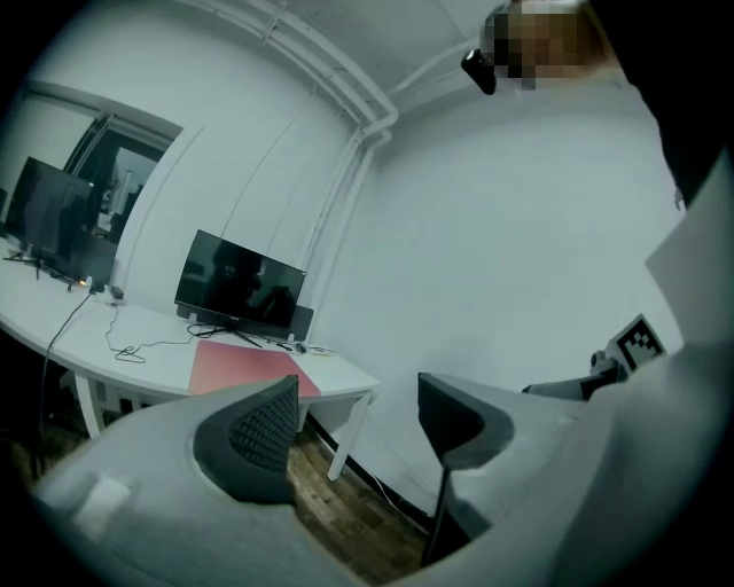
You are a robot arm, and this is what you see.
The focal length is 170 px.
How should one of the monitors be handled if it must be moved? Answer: The monitor should be disconnected from any cables and lifted with support at its frame and stand, without pressing on the screen.
If I drew a straight line from the spot at (368, 275) to the pink mat near (241, 367), how long would it be? Answer: 1035 millimeters
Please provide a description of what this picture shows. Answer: The picture shows a wide-angle view past two dark-tipped gripper jaws towards a white-walled room with dark monitors and a reddish-pink mat on white desks, pipes overhead, and a partly visible person whose face is pixelated.
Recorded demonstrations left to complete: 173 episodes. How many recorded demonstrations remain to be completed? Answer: There are 173 episodes remaining to be completed.
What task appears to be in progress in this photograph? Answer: No specific manipulation task is evident, as the gripper's jaws are open and hold nothing while facing a room with a desk.
